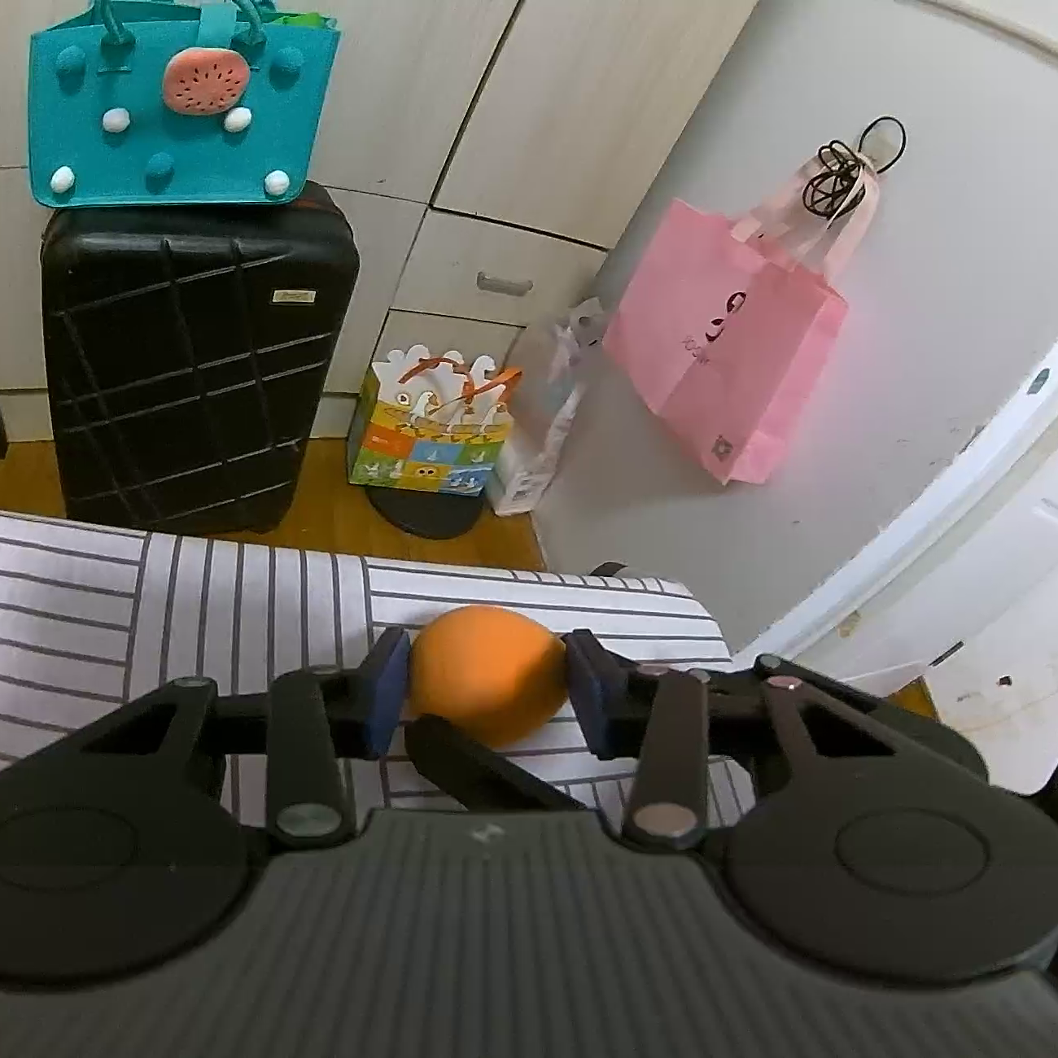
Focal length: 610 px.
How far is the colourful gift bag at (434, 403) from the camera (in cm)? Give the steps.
Real size ≈ 25.0 cm
Edge pixels: (421, 491), (442, 354)
Apparent size = √((442 − 421)² + (491 − 354)²) = 139 px
Depth = focal length × real size ÷ apparent size = 610 × 25.0 ÷ 139 = 109.7 cm
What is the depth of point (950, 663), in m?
1.172
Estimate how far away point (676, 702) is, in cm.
9.2
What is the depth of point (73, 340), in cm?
51.6
